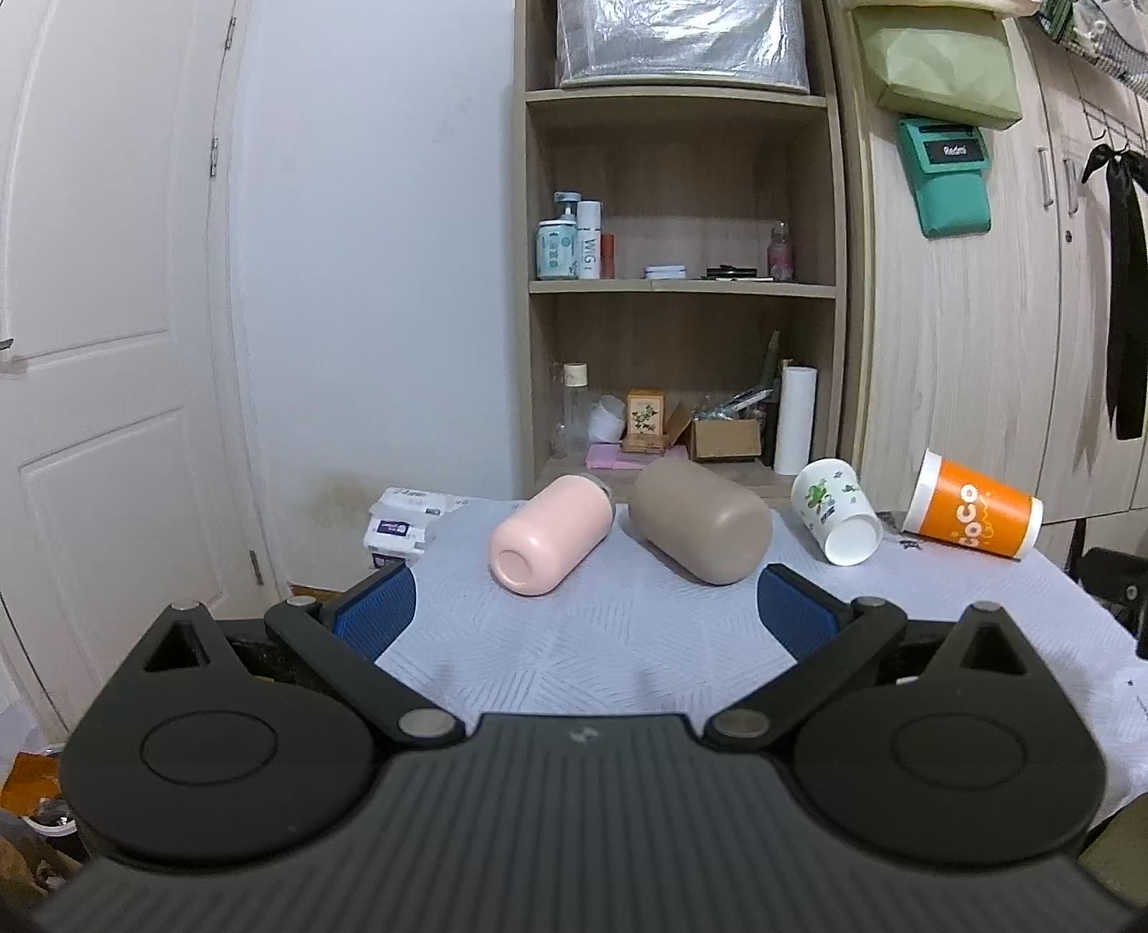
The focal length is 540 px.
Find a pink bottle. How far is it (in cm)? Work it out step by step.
Position in the image: (564, 522)
Edge pixels: (523, 505), (579, 561)
Size in pixels = √((579 - 523)² + (561 - 505)²) = 79 px
Real size ≈ 5.9 cm
Depth = focal length × real size / size in pixels = 540 × 5.9 / 79 = 40.3 cm
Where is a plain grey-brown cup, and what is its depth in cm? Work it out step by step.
Position in the image: (691, 513)
Edge pixels: (677, 561), (720, 477)
Size in pixels = √((720 - 677)² + (561 - 477)²) = 94 px
Real size ≈ 7.2 cm
Depth = focal length × real size / size in pixels = 540 × 7.2 / 94 = 41.4 cm
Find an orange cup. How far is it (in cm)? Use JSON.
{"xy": [962, 507], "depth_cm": 38.8}
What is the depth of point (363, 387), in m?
1.221
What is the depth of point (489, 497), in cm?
126.3
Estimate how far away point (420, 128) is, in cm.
103.4
